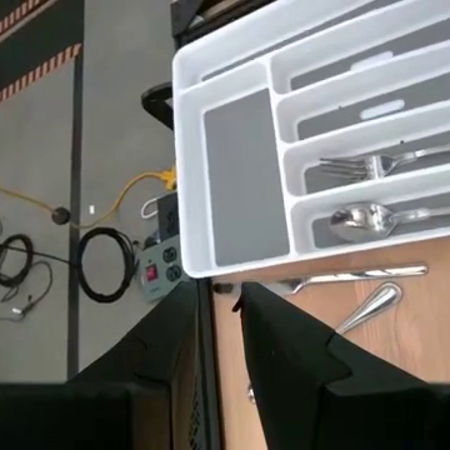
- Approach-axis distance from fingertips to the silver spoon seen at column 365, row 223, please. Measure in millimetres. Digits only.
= 265
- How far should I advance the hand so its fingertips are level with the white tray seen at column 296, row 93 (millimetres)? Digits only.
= 357
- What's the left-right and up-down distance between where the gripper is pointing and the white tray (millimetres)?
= right 105 and up 45
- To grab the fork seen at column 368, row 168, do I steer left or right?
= right
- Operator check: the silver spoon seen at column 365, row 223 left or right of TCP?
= right
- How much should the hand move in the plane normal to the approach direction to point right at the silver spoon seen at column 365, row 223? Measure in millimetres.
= right 157 and down 69
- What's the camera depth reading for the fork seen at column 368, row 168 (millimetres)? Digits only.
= 404
